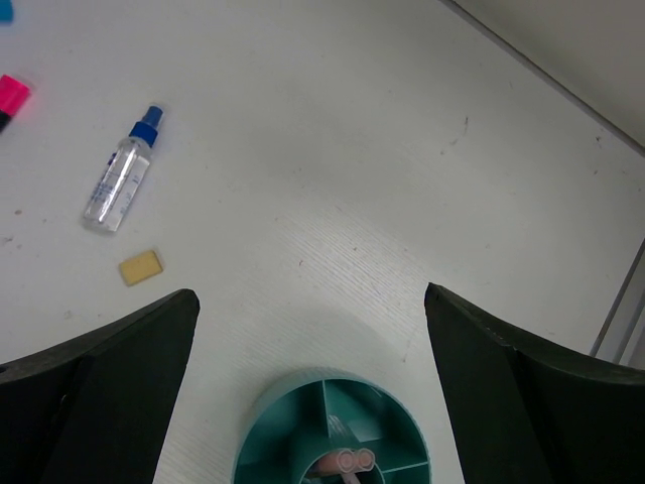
> How far into the scene is the point at (288,52), counting from the camera? Tell me briefly.
0.443 m, roughly.
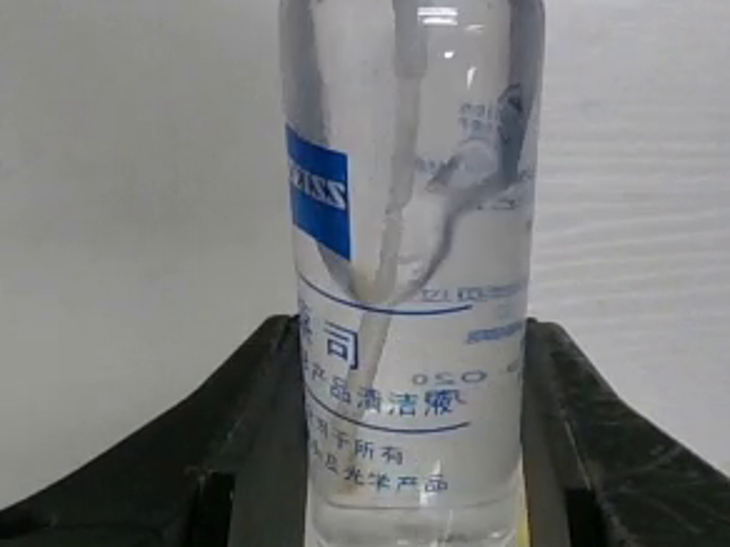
> How far into the scene is the point at (496,53), counting from the camera? Tell me briefly.
0.111 m, roughly.
